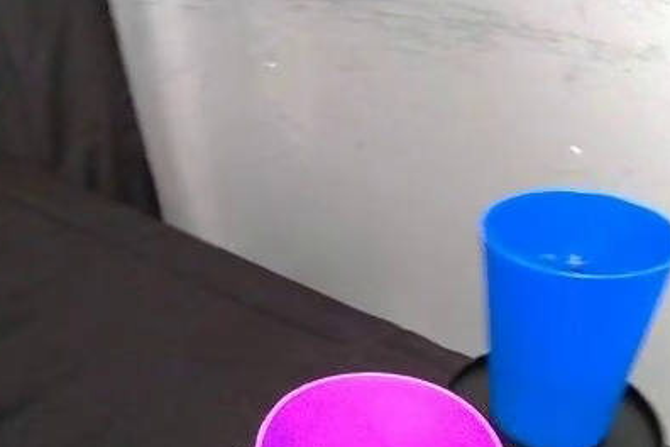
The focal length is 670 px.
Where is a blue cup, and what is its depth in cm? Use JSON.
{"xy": [581, 258], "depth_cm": 25.8}
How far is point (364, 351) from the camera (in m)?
0.45
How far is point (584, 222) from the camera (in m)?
0.26
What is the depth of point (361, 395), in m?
0.16
